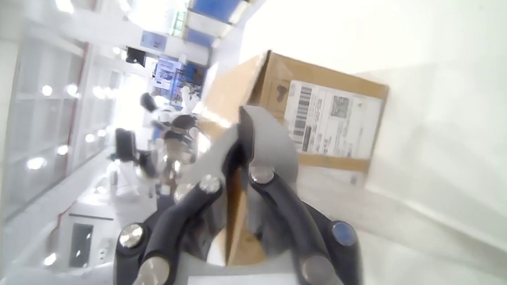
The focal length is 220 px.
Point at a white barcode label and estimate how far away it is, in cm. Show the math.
Pixel: (325, 120)
Opposite edges: (323, 154), (337, 89)
Size in the image = √((337 - 323)² + (154 - 89)²) = 66 px
Actual size ≈ 7.5 cm
Distance from the camera = focal length · actual size / size in the image = 220 · 7.5 / 66 = 25.0 cm
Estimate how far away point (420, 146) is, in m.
0.21
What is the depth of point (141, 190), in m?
0.51
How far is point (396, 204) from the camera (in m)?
0.23
